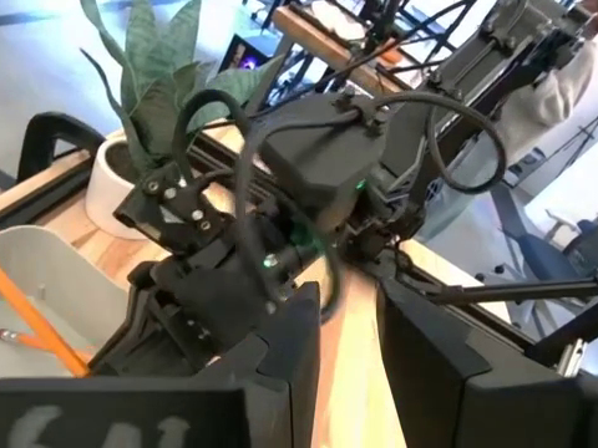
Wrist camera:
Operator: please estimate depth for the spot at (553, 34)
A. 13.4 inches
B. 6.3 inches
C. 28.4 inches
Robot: A. 13.4 inches
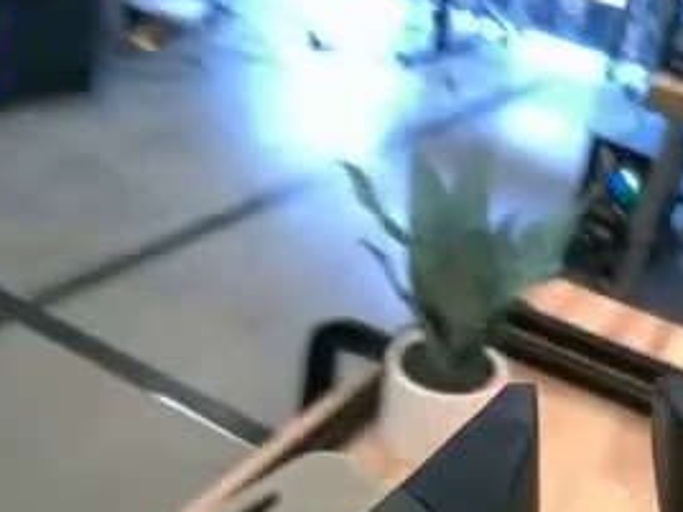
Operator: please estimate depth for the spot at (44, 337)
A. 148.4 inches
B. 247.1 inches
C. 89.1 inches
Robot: C. 89.1 inches
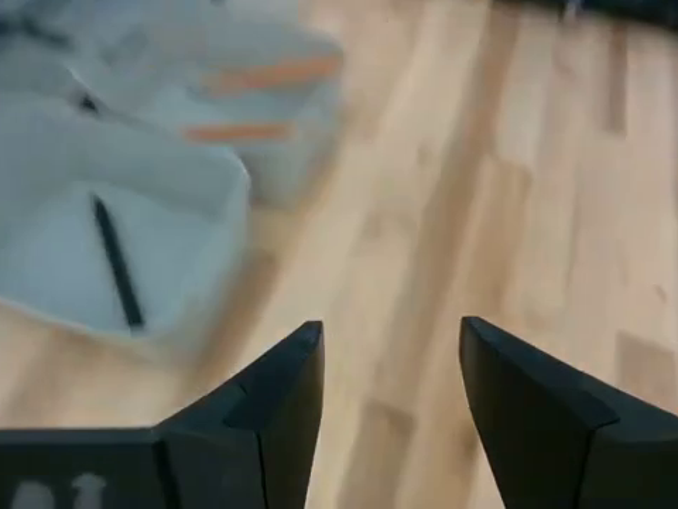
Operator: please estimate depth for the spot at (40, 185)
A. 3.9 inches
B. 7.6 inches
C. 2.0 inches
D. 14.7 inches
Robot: D. 14.7 inches
